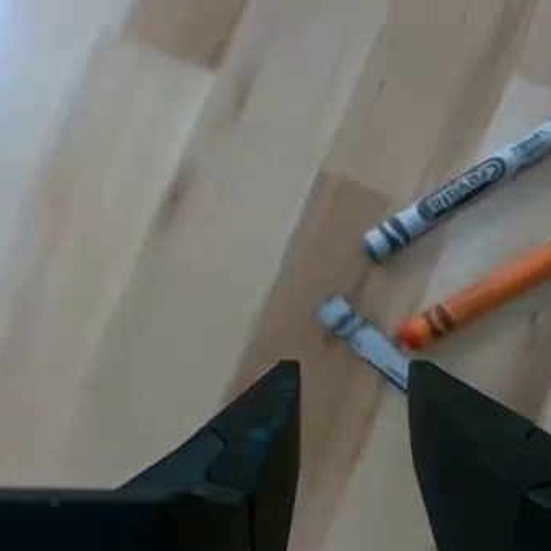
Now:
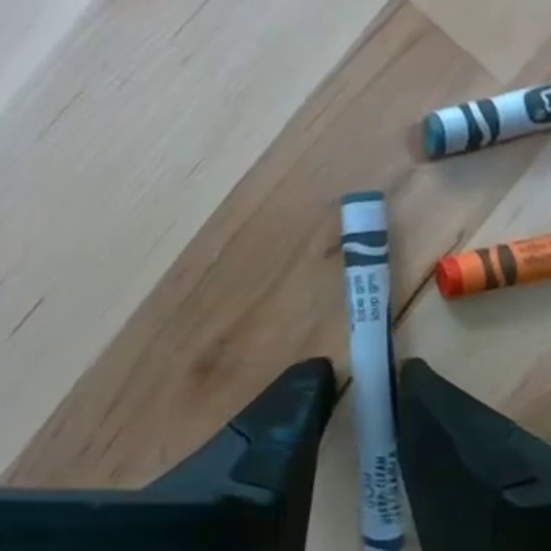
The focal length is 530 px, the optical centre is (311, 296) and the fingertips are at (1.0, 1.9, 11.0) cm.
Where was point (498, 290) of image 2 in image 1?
[444, 337]
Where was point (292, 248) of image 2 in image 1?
[305, 349]
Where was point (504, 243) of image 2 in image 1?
[439, 303]
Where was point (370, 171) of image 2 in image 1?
[341, 284]
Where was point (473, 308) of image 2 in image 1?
[433, 354]
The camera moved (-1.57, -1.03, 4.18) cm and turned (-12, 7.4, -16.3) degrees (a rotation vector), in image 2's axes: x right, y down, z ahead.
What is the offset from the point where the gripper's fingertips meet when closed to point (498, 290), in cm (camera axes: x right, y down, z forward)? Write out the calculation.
In image 1: (444, 337)
Lens distortion: small
Without the rotation = (444, 337) rotated by (12, -7.4, 16.3) degrees = (373, 253)
Disparity in x = 373 - 498 = -125 px
Pixels from centre = 373 - 311 = 62 px
Depth = (focal length * move right - pixels from centre * move ahead) / disparity = (530 * (-1.57) - 62 * 4.18) / (-125) = (-832.1 - 259.16) / (-125) = -1091.26 / (-125) = 8.7 cm
Right of the camera = (x - centre x) * depth / focal length = (498 - 311) * 8.7 / 530 = 3.1 cm
Down from the camera = (y - centre y) * depth / focal length = (290 - 296) * 8.7 / 530 = -0.1 cm
Offset = (right, down, depth) - fingertips = (3.1, -0.1, 8.7) - (1.0, 1.9, 11.0) = (2.1, -2.0, -2.3) cm
Would the fingertips close on that exact spot? no
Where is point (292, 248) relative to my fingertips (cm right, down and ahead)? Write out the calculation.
In image 1: (305, 349)
Lens distortion: small
Without the rotation = (305, 349) rotated by (12, -7.4, 16.3) degrees = (238, 225)
Disparity in x = 238 - 292 = -54 px
Pixels from centre = 238 - 311 = -73 px
Depth = (focal length * move right - pixels from centre * move ahead) / disparity = (530 * (-1.57) - (-73) * 4.18) / (-54) = (-832.1 - (-305.14)) / (-54) = -526.96 / (-54) = 9.8 cm
Right of the camera = (x - centre x) * depth / focal length = (292 - 311) * 9.8 / 530 = -0.4 cm
Down from the camera = (y - centre y) * depth / focal length = (248 - 296) * 9.8 / 530 = -0.9 cm
Offset = (right, down, depth) - fingertips = (-0.4, -0.9, 9.8) - (1.0, 1.9, 11.0) = (-1.4, -2.8, -1.2) cm
Would the fingertips close on that exact spot? no
